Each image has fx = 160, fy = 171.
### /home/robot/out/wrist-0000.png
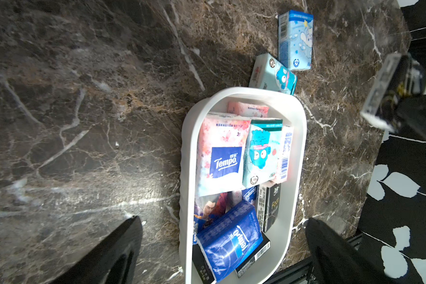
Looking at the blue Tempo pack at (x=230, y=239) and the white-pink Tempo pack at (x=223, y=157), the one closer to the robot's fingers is the white-pink Tempo pack.
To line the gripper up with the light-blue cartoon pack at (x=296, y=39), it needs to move 0.098m right.
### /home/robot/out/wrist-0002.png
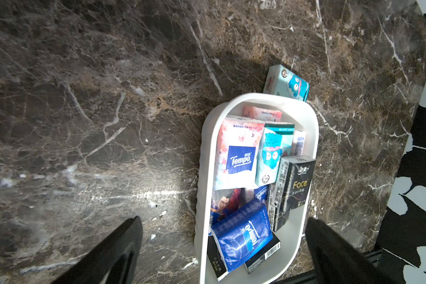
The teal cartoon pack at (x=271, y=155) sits 0.116m from the gripper's fingertips.
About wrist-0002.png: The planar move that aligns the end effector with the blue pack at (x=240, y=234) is 0.016m right and 0.101m down.
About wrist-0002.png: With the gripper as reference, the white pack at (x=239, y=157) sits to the right.
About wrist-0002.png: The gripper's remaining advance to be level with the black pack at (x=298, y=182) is 0.093m.
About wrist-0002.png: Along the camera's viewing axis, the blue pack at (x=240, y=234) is 0.195m out.
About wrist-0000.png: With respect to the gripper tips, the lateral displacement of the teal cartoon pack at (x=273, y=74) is 0.061m right.
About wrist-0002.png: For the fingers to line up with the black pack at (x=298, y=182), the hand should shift 0.088m right.
